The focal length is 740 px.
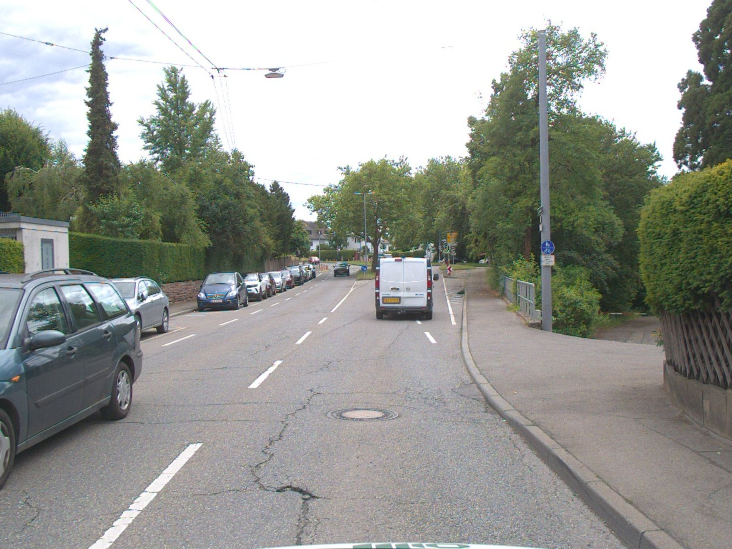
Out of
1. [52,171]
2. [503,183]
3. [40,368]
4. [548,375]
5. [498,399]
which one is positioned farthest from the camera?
[52,171]

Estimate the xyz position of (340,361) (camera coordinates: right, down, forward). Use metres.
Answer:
(-0.42, 1.37, 12.21)

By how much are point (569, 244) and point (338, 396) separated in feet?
125

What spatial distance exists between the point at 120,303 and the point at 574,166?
3649cm

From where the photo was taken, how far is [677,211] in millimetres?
6719

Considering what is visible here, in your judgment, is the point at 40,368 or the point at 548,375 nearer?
the point at 40,368

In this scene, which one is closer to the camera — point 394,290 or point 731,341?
point 731,341

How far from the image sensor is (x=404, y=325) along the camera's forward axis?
20.8 m

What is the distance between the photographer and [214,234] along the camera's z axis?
42.1 metres

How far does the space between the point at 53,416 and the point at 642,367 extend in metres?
8.61

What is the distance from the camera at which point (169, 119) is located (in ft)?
190

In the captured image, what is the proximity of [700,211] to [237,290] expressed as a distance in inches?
1070

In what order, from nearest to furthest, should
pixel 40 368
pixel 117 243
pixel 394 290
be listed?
pixel 40 368 < pixel 394 290 < pixel 117 243

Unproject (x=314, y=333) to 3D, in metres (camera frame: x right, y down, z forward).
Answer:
(-1.24, 1.34, 17.65)

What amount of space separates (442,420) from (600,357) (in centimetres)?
643

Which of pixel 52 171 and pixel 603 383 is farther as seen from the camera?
pixel 52 171

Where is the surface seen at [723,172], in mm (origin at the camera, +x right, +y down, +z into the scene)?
(2881, -781, 5913)

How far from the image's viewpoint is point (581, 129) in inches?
1437

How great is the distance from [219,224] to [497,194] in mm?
15746

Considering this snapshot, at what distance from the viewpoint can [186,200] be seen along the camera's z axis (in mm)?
39582

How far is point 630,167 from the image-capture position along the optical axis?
56.7 meters

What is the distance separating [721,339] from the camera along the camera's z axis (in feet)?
21.7

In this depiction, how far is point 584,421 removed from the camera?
22.3 ft
